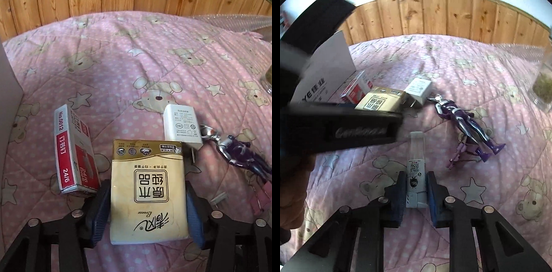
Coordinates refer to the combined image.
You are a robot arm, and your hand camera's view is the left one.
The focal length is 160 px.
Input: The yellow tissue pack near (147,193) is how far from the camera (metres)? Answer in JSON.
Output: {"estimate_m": 0.096}
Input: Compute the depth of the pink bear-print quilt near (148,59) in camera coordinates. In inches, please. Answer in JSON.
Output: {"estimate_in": 8.4}
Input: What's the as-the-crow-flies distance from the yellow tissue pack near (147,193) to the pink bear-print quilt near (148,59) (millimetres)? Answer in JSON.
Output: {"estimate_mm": 192}
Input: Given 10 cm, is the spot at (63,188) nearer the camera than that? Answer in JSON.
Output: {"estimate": true}
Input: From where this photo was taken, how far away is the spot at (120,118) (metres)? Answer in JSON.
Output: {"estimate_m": 0.155}
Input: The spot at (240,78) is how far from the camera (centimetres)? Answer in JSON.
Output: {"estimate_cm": 21.8}
